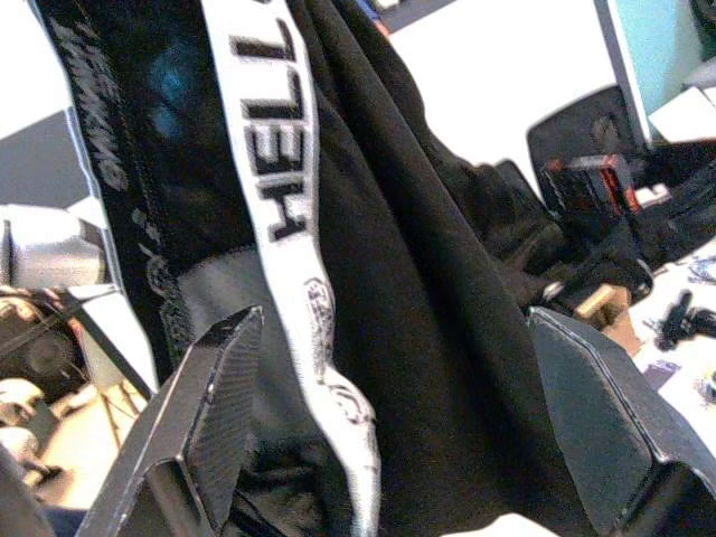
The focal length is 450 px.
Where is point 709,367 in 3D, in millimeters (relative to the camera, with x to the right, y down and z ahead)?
(725, 217, 929)

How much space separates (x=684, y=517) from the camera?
0.233 ft

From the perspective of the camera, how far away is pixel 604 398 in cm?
7.8

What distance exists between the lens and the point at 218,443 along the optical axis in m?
0.08

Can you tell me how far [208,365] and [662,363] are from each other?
112.2 cm

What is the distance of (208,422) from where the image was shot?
7.5 centimetres

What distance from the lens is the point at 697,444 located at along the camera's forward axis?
0.220ft

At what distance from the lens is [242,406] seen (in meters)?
0.09

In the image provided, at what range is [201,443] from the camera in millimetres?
71

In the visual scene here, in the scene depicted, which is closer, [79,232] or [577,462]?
[577,462]

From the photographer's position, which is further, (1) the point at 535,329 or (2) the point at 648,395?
(1) the point at 535,329

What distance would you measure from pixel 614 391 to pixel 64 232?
40.2 cm

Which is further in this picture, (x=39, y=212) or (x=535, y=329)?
(x=39, y=212)

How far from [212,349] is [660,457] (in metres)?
0.08

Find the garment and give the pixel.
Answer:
(425, 281)

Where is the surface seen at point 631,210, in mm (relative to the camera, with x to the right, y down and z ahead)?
(694, -131, 1144)

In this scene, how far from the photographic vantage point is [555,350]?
0.320ft

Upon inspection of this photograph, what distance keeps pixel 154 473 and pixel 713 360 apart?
117.5cm
